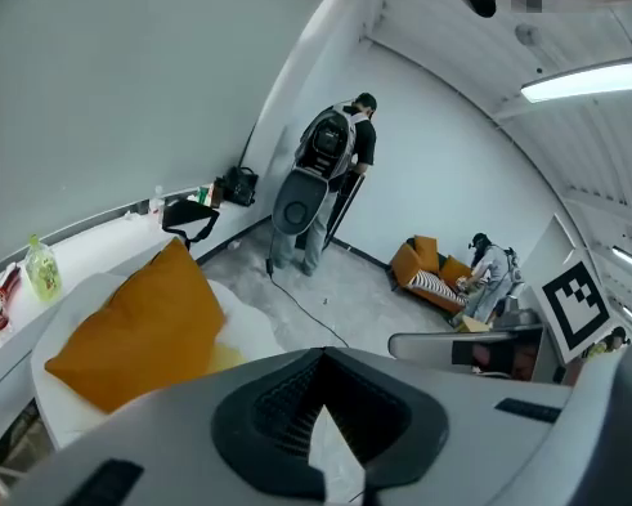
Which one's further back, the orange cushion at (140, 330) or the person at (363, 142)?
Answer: the person
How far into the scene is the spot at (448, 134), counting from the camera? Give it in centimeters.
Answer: approx. 200.0 centimeters
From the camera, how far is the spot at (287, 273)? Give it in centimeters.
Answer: approx. 168.7 centimeters
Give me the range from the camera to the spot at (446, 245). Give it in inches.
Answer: approx. 100.7 inches
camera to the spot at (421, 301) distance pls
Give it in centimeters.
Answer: approx. 245.3 centimeters
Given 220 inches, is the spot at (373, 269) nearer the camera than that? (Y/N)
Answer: Y
